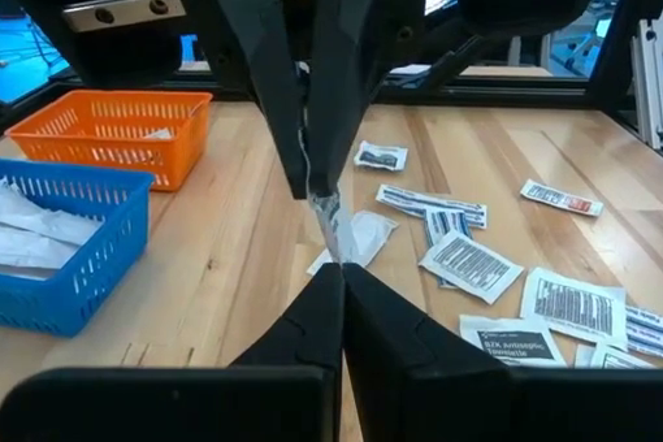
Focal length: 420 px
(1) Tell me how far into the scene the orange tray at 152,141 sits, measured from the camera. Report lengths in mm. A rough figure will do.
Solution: 350
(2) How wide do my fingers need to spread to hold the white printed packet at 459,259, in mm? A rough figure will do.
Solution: 56
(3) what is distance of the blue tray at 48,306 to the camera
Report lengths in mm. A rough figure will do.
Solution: 227
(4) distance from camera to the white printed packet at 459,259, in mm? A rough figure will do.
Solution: 304
